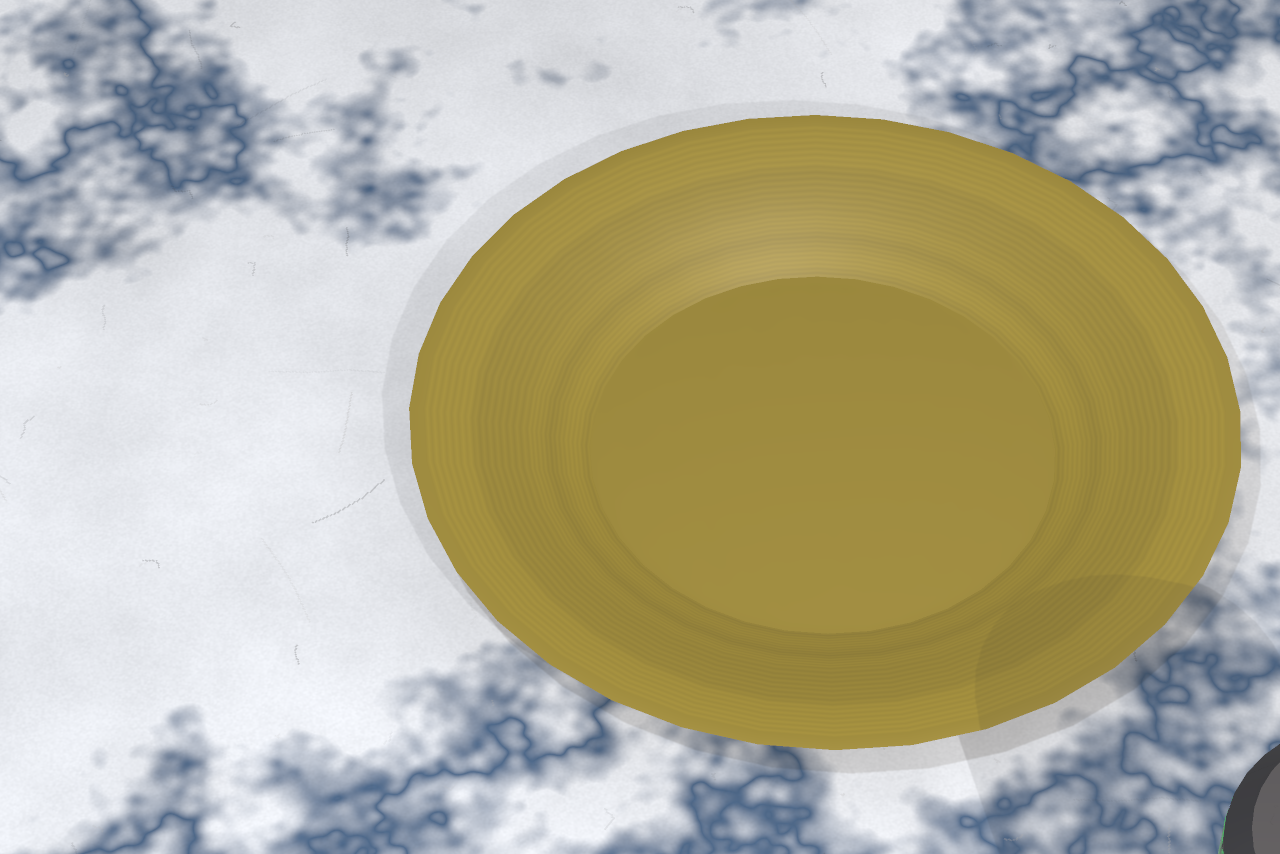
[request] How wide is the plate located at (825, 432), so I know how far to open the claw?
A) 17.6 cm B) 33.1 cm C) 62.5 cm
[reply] A
